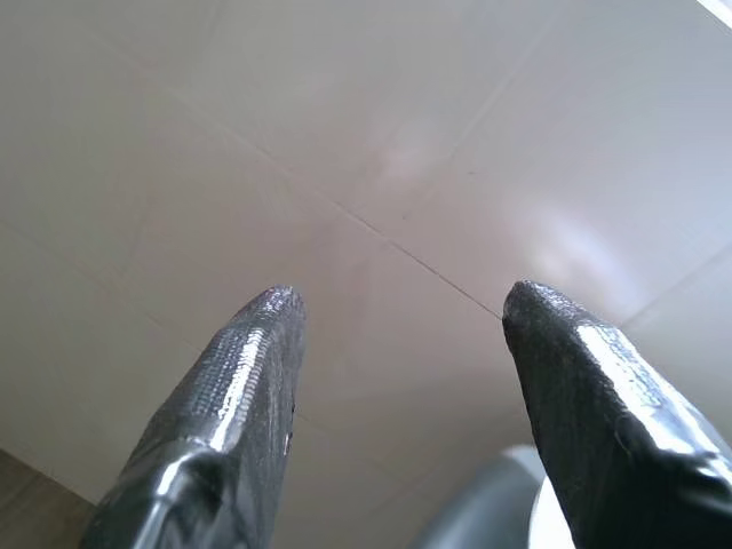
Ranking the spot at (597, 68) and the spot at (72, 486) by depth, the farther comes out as the spot at (72, 486).
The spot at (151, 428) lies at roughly 6.1 cm from the camera.
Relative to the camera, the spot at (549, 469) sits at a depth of 8.1 cm.
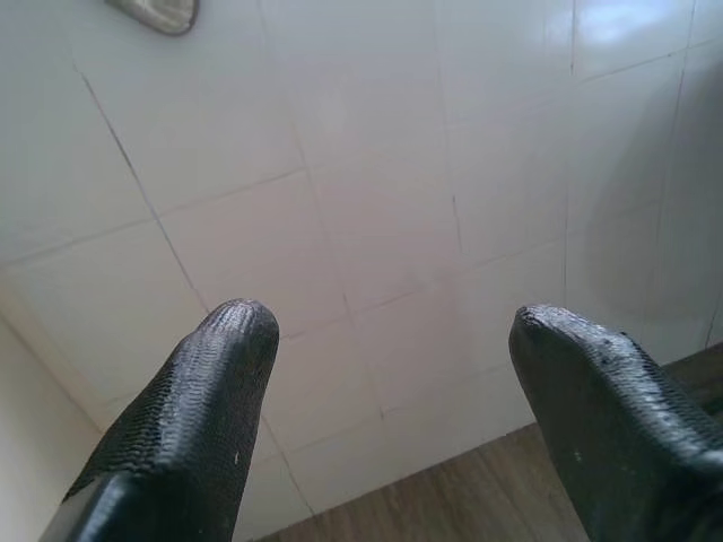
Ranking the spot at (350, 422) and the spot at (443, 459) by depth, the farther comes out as the spot at (443, 459).
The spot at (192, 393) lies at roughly 6.4 cm from the camera.
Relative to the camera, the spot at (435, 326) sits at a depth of 80.4 cm.
